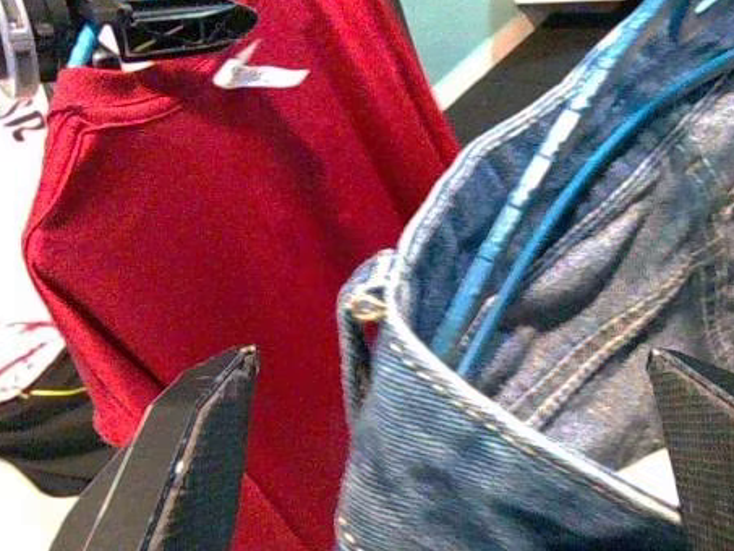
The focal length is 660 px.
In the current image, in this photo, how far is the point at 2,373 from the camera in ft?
2.72

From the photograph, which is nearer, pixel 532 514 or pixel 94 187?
pixel 532 514

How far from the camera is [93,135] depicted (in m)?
0.36

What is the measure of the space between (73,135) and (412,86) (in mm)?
295

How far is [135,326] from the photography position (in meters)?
0.41

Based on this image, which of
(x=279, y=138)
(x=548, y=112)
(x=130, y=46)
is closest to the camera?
(x=548, y=112)

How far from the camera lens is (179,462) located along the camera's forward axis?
79mm

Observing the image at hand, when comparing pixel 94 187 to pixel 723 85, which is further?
pixel 94 187

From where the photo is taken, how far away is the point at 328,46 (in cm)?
50.4

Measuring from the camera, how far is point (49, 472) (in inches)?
33.32

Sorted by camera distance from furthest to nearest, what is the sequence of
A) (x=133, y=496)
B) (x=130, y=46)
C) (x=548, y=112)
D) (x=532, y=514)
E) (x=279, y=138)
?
(x=279, y=138) > (x=130, y=46) > (x=548, y=112) > (x=532, y=514) > (x=133, y=496)

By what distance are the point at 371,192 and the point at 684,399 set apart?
461 millimetres

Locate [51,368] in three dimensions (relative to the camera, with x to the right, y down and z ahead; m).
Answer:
(-0.382, 0.113, 0.818)

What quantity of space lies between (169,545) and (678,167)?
0.15 metres

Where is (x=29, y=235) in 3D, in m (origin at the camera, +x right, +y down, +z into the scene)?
(-0.181, -0.021, 0.364)

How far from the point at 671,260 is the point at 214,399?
12.5cm

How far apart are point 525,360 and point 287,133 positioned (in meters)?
0.37

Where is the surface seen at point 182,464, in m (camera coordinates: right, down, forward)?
(-0.022, 0.022, 0.079)

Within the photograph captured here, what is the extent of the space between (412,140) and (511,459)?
475mm

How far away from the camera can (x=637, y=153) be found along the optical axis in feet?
0.53

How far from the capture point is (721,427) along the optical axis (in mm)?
86

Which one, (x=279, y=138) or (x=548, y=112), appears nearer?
(x=548, y=112)

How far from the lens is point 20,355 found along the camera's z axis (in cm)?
83.3
